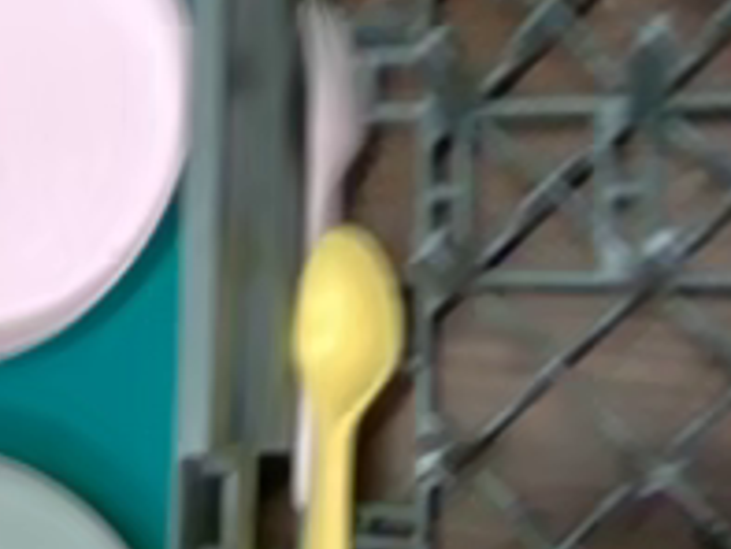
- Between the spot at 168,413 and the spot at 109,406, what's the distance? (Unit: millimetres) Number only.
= 22
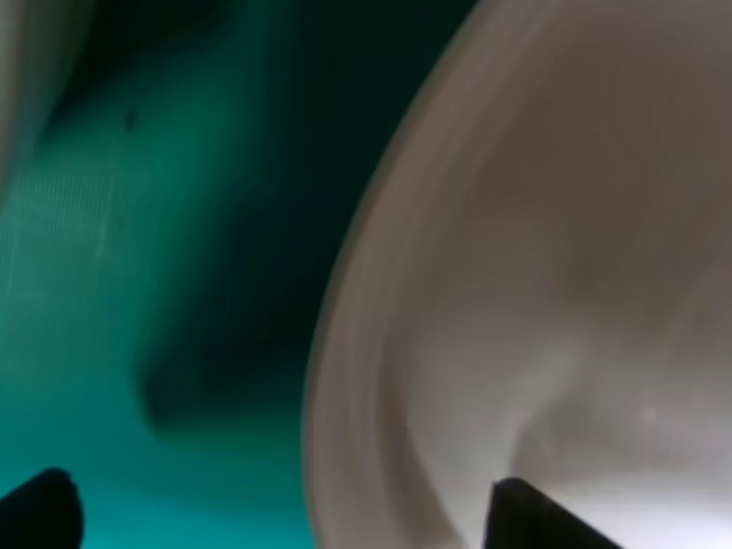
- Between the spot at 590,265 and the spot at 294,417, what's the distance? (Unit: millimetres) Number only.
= 51
